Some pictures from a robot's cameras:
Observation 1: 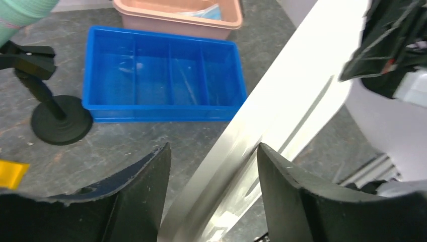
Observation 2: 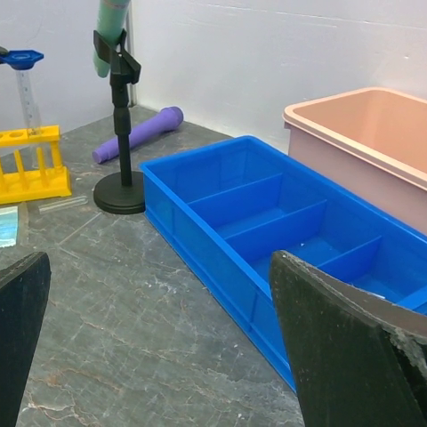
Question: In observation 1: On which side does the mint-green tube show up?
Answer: left

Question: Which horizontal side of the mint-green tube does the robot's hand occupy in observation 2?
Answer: right

